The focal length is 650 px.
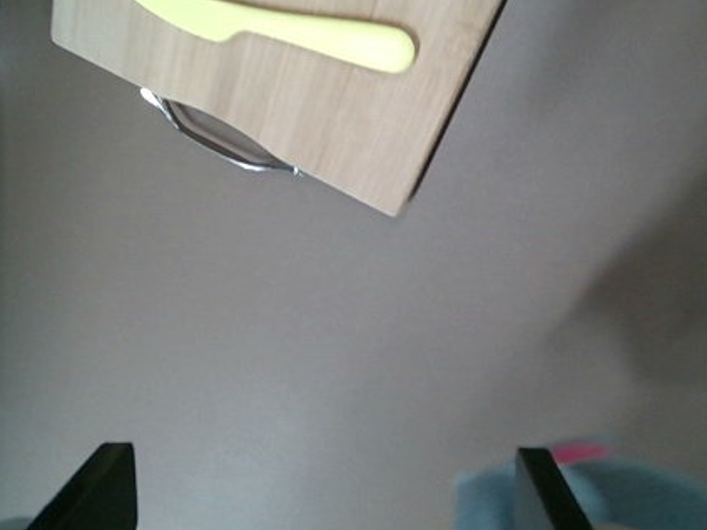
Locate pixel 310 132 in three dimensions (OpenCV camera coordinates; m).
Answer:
(-0.024, -0.074, 0.357)

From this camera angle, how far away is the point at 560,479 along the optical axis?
0.433 feet

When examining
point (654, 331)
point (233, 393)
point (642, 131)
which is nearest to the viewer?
point (642, 131)

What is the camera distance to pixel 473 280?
1.249 ft

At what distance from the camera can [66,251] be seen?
49.2 centimetres

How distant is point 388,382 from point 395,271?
3.44 inches

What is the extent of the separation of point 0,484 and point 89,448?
0.555 ft

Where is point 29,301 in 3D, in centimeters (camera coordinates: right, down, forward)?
(-26.4, 2.9, 53.7)

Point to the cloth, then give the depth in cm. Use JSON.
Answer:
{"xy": [696, 527], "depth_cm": 22.4}

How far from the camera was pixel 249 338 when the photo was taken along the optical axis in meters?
0.469

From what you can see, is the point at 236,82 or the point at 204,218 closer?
the point at 236,82

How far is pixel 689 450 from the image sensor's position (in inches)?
15.16

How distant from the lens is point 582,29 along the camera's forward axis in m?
0.294

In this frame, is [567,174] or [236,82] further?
[236,82]

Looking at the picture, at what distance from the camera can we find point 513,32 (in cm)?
30.7

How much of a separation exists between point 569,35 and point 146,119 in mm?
258

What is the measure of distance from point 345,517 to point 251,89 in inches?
13.71

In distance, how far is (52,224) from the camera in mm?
483
